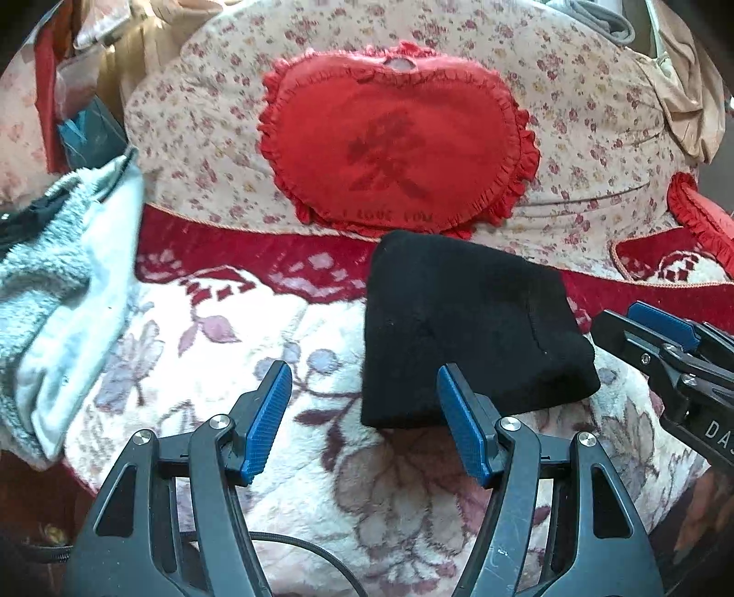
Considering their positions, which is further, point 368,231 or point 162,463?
point 368,231

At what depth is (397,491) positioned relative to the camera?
0.164 metres

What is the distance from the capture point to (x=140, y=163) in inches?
19.63

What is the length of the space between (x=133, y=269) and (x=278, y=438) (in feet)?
1.144

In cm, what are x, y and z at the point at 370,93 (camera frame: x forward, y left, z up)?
(29.7, -1.0, 26.9)

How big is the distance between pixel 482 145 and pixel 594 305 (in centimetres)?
25.9

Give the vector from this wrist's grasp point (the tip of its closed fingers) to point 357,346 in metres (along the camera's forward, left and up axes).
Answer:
(0.112, 0.005, -0.005)

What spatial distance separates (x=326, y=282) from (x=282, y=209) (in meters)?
0.275

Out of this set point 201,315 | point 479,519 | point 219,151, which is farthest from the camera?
point 219,151

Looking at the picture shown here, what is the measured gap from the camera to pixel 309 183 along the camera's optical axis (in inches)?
15.28

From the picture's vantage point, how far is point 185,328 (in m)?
0.261

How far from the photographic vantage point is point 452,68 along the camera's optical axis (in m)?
0.263

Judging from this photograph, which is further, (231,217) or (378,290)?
(231,217)

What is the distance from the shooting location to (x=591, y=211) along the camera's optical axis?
1.346ft

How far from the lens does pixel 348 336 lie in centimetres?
24.9

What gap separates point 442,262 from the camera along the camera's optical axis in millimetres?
220

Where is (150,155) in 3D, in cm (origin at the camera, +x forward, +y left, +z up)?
(50.2, 55.0, 37.3)

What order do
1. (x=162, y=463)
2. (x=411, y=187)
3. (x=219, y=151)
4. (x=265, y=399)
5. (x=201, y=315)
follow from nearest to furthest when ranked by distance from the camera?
(x=162, y=463) < (x=265, y=399) < (x=201, y=315) < (x=411, y=187) < (x=219, y=151)

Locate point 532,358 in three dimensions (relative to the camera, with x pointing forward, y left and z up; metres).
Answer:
(0.172, -0.120, -0.041)

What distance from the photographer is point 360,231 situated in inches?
16.83

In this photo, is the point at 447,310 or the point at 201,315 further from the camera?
the point at 201,315

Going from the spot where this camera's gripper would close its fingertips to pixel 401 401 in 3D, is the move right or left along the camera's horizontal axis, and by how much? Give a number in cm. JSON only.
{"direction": "right", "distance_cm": 2.3}

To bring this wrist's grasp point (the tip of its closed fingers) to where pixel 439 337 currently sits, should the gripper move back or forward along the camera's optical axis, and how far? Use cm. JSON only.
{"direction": "forward", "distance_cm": 5.1}

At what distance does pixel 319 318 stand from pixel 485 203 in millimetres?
299

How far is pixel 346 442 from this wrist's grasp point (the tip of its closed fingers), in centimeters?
9.1

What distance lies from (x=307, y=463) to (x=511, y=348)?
16.8 cm

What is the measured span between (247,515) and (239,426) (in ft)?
0.489
